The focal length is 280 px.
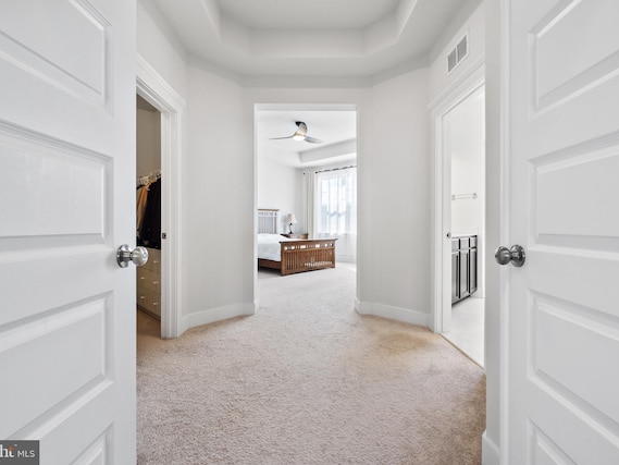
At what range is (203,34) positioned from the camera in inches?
92.9

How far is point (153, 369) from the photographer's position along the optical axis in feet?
6.32

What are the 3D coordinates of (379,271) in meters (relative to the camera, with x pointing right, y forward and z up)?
(0.74, 2.99, -0.41)

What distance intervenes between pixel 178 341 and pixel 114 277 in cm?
189

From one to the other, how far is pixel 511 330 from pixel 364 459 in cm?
85

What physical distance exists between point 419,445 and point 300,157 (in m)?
7.22

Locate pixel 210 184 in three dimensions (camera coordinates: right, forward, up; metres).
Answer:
(-0.96, 2.77, 0.46)

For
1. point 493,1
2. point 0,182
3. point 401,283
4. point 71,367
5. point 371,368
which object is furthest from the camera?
point 401,283

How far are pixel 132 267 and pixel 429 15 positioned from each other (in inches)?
102

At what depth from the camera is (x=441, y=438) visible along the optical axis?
1.29 meters

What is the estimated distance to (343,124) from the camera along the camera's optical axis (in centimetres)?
549

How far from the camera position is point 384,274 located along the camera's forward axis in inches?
116

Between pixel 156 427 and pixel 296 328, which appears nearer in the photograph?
pixel 156 427

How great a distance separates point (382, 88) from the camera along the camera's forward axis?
2910 mm

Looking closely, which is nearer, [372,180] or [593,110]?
[593,110]

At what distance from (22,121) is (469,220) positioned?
4.50m

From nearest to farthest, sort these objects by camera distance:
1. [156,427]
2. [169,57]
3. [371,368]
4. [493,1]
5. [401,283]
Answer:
1. [493,1]
2. [156,427]
3. [371,368]
4. [169,57]
5. [401,283]

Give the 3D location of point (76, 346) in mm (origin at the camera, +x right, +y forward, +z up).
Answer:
(-520, 640, -255)

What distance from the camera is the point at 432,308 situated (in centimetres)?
258

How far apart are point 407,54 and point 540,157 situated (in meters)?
2.45

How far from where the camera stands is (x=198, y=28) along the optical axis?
229 centimetres

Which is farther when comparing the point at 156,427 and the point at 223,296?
the point at 223,296

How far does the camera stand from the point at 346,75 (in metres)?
2.97
